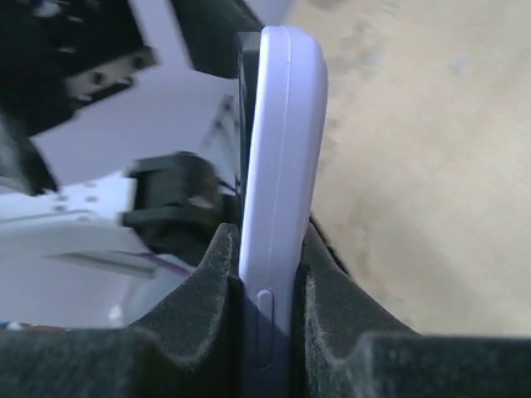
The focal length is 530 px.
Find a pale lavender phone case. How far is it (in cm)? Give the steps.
Location: (292, 66)
Edges: (240, 242), (301, 249)
Apparent size = √((301 - 240)² + (249 - 242)²) = 61 px
Physical size ≈ 1.2 cm
Depth = focal length · physical size / apparent size = 530 · 1.2 / 61 = 10.4 cm
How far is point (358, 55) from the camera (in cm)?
50.6
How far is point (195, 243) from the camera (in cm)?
44.8
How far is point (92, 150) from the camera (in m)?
0.739
